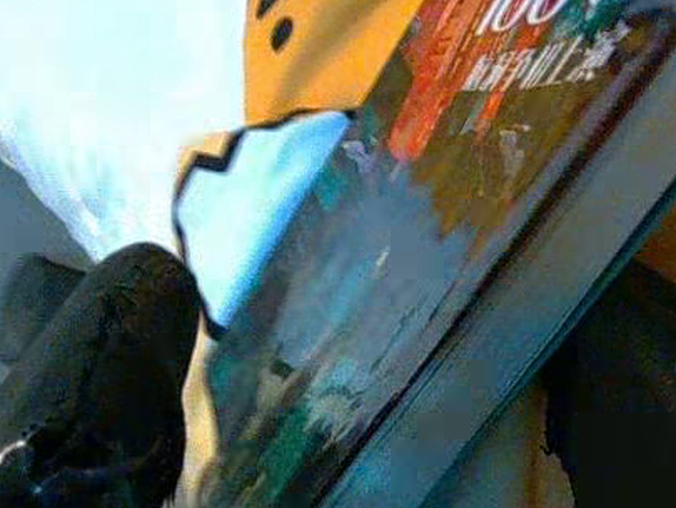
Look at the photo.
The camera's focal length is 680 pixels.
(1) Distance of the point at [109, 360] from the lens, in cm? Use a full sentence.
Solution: Measured from the camera, the point at [109, 360] is 7.0 centimetres away.
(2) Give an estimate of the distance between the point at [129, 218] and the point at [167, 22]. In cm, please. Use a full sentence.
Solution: The vector from the point at [129, 218] to the point at [167, 22] has a length of 11.9 centimetres.
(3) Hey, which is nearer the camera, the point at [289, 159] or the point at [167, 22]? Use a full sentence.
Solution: Comparing the point at [289, 159] with the point at [167, 22], the nearer to the camera is the point at [289, 159].
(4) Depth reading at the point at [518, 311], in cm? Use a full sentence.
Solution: Looking through the camera, the point at [518, 311] is about 6.9 centimetres away.
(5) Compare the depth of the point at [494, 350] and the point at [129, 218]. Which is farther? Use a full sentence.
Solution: For the point at [494, 350] versus the point at [129, 218], the deeper object is the point at [129, 218].
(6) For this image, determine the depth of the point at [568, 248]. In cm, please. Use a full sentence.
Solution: The point at [568, 248] sits 6.6 centimetres from the camera.
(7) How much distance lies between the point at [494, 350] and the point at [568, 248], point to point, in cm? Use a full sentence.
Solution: The point at [494, 350] and the point at [568, 248] sit about 1.3 centimetres from each other.
